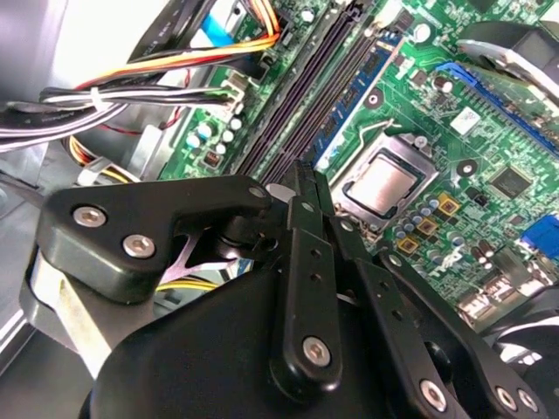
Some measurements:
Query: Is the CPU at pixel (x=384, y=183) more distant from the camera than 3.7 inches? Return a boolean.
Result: True
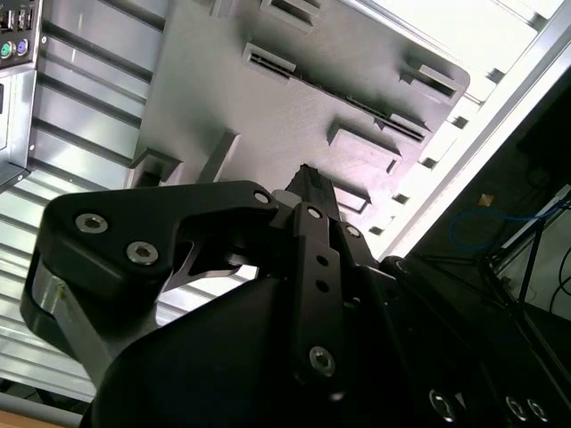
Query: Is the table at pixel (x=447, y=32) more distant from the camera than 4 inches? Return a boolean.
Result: True
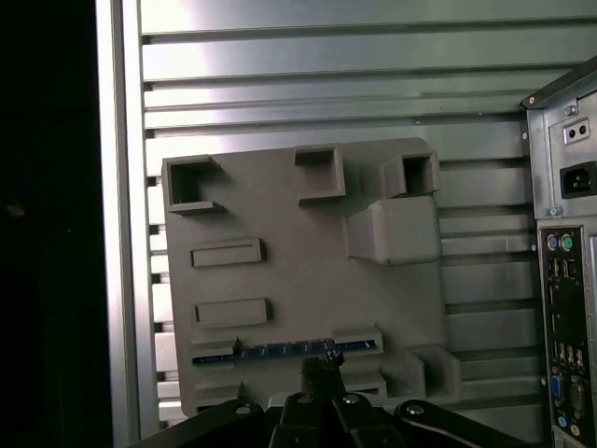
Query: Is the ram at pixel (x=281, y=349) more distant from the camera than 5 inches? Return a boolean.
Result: True
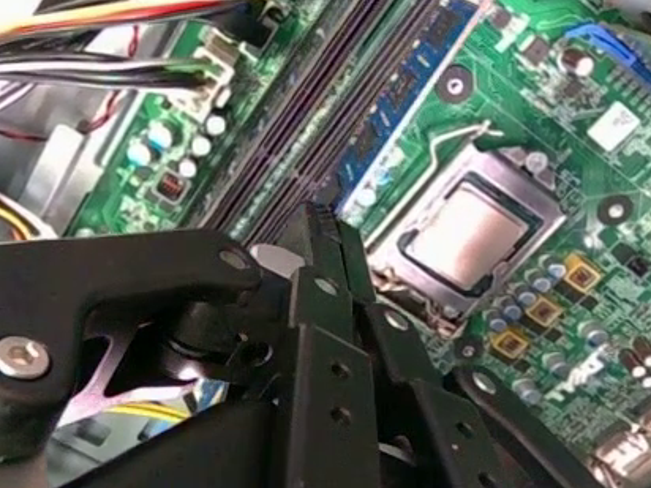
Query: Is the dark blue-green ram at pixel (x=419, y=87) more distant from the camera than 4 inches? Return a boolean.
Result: True
